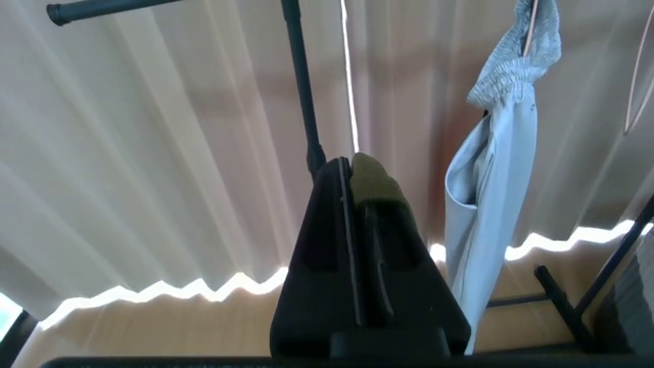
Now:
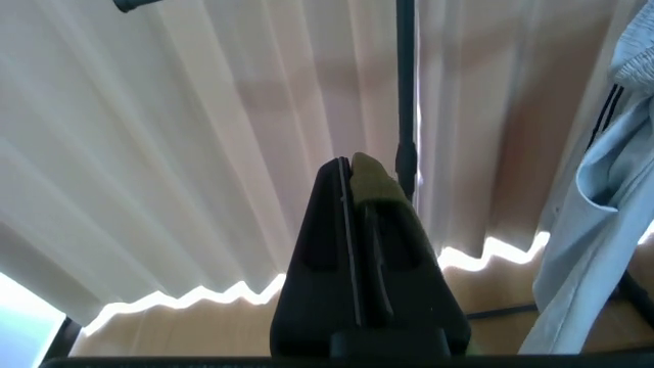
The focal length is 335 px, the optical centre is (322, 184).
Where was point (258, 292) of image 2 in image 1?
[214, 290]
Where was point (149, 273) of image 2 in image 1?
[112, 268]
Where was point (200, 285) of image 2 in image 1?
[161, 280]
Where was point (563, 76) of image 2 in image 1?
hidden
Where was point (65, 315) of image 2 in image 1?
[22, 309]
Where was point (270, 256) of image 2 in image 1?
[227, 254]
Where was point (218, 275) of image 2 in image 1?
[178, 271]
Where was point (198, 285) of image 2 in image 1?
[159, 280]
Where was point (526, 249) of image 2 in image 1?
hidden
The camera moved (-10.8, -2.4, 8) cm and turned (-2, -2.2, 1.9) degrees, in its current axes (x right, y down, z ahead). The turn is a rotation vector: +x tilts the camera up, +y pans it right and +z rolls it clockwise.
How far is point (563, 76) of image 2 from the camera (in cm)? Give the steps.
In image 1: hidden, so can't triangulate
Depth by eye ~ 69.8 cm
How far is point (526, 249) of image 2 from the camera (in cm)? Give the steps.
In image 1: hidden, so can't triangulate
Depth by eye ~ 116.5 cm
